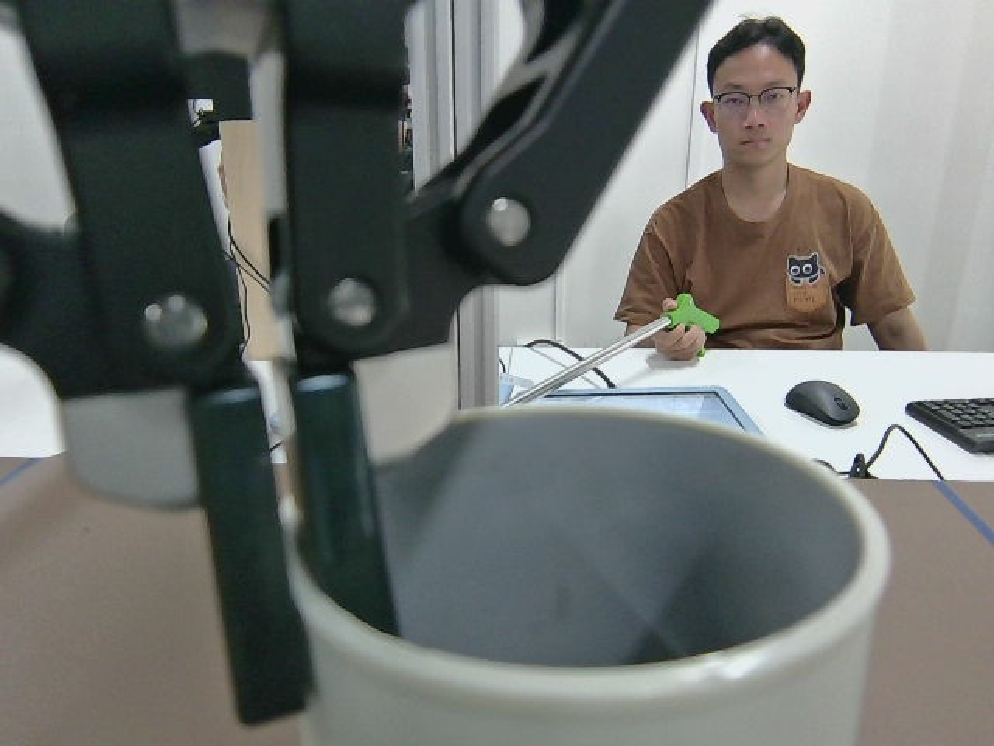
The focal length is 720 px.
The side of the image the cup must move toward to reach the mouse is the right.
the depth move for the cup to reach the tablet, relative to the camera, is farther
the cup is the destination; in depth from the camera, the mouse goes closer
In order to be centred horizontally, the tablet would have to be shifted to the left.
